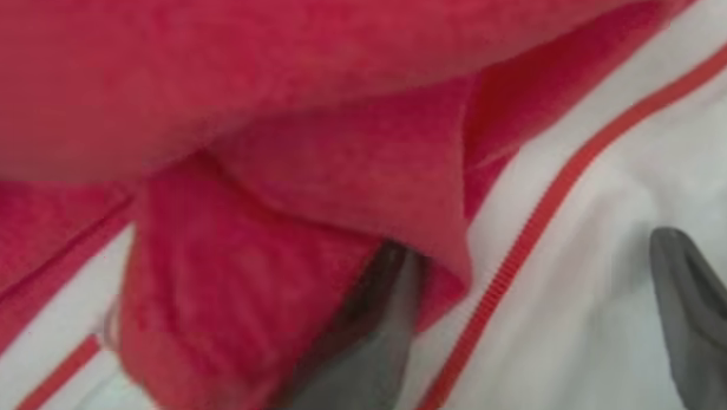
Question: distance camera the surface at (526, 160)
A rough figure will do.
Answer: 9cm

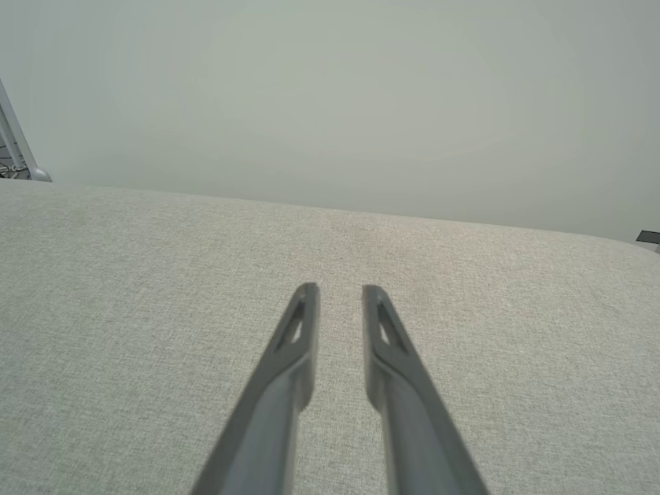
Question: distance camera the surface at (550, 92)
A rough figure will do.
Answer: 51cm

